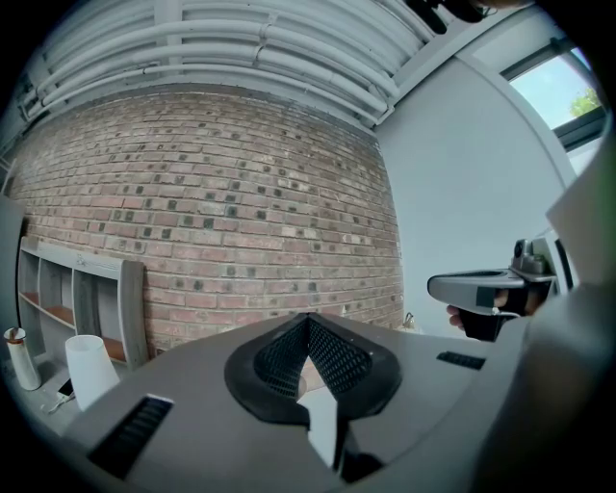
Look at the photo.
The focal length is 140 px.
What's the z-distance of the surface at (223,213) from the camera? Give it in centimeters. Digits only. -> 51.8
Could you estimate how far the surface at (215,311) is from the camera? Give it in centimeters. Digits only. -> 44.7
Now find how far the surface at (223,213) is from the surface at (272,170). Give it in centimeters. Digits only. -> 30.4
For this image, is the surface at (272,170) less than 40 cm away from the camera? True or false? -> False
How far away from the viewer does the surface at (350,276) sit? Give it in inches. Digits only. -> 27.9
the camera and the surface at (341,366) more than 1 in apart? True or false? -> True
